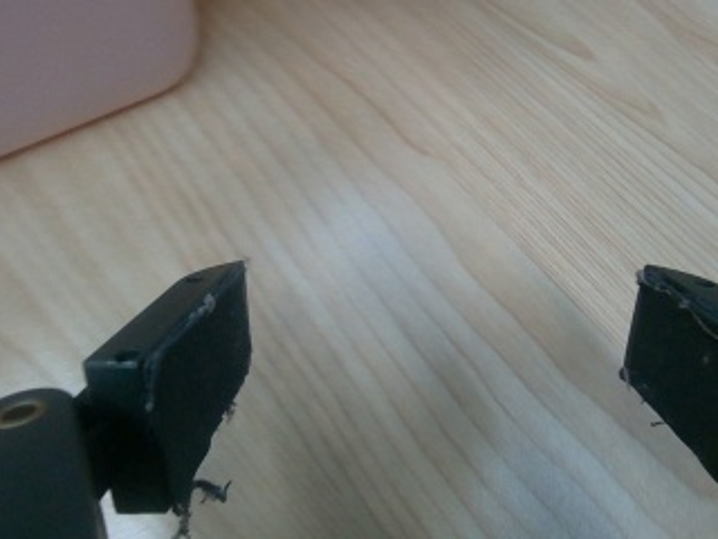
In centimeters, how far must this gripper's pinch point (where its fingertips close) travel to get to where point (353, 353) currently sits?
3.0

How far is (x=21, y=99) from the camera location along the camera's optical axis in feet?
0.435

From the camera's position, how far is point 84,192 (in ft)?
0.464

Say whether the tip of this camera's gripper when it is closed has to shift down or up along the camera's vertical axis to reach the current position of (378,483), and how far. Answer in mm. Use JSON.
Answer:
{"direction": "down", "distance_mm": 45}

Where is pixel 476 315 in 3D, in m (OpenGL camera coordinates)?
(0.034, -0.013, -0.139)

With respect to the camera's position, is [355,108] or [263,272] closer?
[263,272]

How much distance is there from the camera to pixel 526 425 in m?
0.127

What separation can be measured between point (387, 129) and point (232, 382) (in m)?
0.107

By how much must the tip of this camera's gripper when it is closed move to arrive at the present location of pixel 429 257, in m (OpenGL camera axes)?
(0.005, 0.010, -0.034)

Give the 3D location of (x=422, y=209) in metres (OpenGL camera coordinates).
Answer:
(0.020, 0.019, -0.153)

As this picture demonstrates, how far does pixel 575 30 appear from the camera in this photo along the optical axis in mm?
202

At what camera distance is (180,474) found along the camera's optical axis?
0.072m

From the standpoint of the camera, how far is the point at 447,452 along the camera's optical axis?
122mm

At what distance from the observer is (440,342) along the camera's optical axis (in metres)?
0.134

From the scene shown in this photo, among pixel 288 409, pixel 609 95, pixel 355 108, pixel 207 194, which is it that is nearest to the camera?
pixel 288 409

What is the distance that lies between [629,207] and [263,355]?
131 millimetres

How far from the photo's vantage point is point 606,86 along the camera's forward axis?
19.0cm

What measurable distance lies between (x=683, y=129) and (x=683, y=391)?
0.152 meters

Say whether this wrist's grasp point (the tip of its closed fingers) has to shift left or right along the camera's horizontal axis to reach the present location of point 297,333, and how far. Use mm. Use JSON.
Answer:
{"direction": "left", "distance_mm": 32}

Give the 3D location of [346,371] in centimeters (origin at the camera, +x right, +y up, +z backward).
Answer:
(-0.3, -2.7, -12.8)

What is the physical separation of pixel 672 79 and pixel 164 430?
9.01 inches

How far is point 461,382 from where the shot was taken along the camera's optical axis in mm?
130

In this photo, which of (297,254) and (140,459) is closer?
(140,459)

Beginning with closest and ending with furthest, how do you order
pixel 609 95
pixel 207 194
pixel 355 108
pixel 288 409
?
pixel 288 409 → pixel 207 194 → pixel 355 108 → pixel 609 95

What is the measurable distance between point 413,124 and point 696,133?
0.383 ft

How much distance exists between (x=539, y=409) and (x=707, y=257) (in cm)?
8.7

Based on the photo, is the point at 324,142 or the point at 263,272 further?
the point at 324,142
